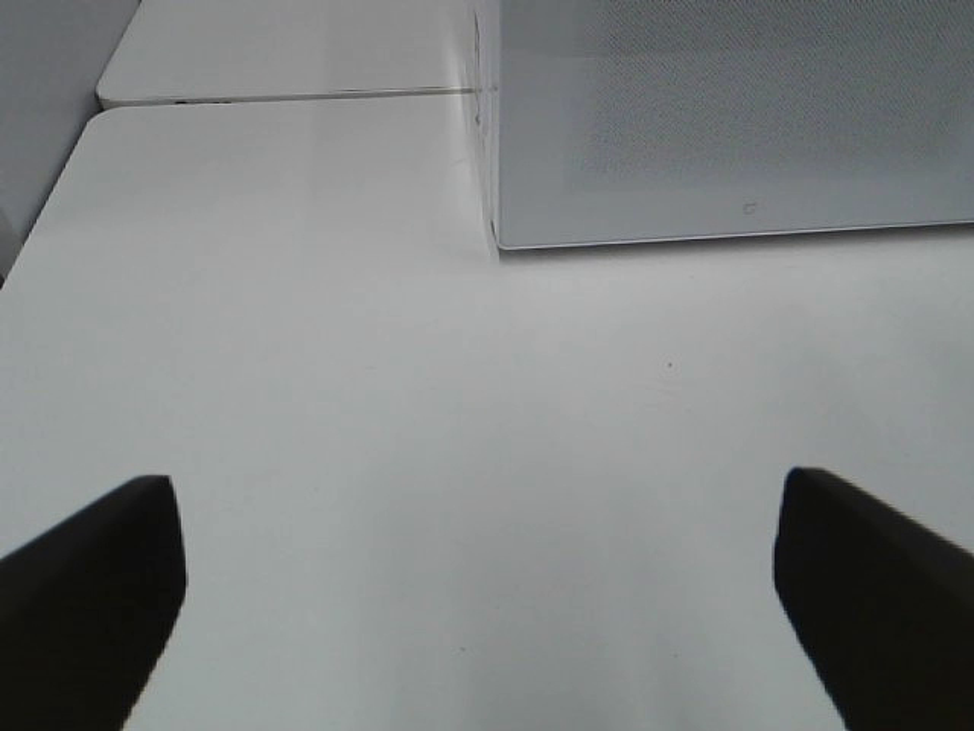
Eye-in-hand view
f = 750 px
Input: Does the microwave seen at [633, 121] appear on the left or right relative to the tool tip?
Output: Right.
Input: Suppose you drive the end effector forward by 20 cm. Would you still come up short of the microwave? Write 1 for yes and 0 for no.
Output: 1
